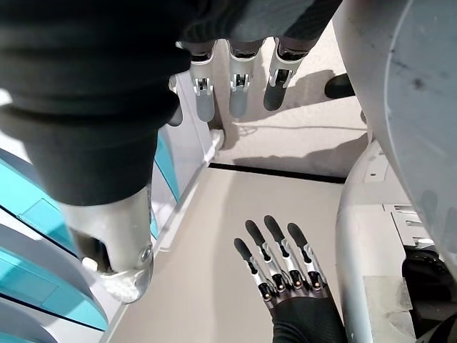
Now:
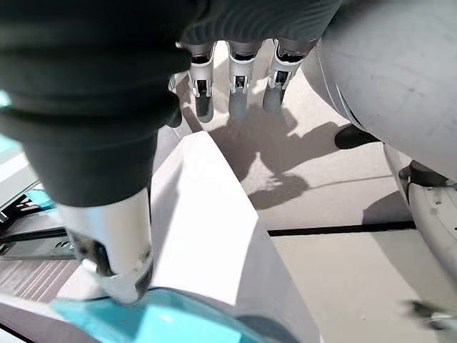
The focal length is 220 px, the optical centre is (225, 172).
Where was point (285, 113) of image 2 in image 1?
hidden
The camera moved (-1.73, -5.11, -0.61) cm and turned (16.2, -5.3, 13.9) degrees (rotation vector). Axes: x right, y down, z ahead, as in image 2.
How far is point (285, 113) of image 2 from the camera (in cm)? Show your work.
Match in image 1: hidden, so can't triangulate
Estimated depth ~ 72.9 cm
